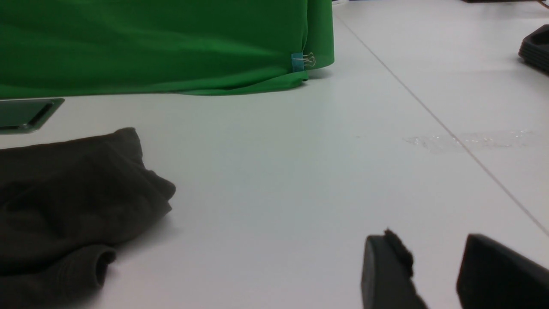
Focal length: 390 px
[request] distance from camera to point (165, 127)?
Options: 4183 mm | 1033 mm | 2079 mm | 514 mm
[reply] 514 mm
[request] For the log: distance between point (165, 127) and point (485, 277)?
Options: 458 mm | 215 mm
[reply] 458 mm
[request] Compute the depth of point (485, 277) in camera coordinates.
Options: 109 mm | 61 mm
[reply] 109 mm
